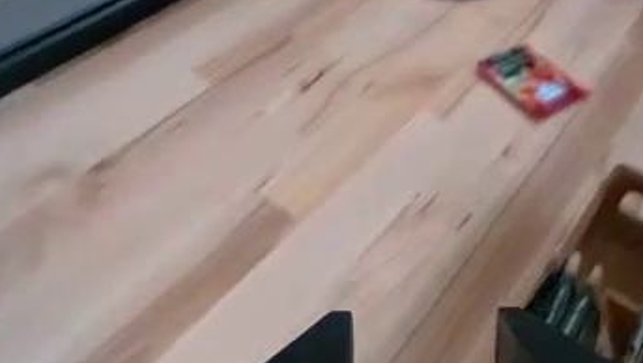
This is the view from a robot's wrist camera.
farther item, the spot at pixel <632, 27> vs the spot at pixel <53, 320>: The spot at pixel <632, 27>
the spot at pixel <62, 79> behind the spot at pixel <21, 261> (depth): 10.3cm
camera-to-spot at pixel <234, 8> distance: 53.2cm
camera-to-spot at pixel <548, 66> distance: 51.3cm
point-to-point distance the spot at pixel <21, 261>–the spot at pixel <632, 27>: 54.7cm
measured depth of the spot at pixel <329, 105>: 46.1cm
